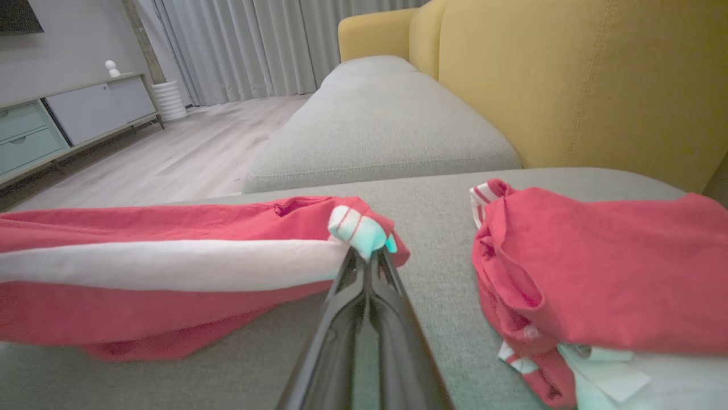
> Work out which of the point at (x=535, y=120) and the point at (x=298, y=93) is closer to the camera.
The point at (x=535, y=120).
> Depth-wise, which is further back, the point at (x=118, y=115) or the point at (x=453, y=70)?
The point at (x=118, y=115).
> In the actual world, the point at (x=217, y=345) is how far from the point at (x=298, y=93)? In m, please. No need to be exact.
3.58 m.
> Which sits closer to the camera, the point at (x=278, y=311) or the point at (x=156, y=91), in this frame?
The point at (x=278, y=311).
